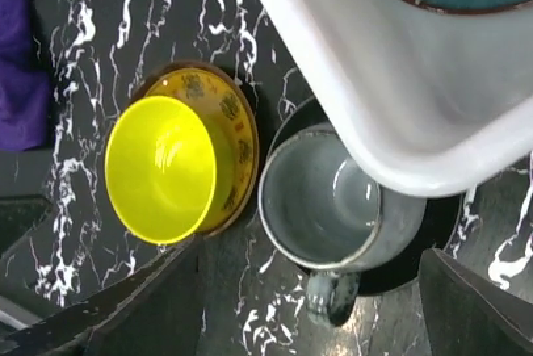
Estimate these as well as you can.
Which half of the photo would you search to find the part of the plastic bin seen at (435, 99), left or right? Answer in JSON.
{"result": "right"}
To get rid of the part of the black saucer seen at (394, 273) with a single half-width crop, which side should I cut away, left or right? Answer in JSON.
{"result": "right"}
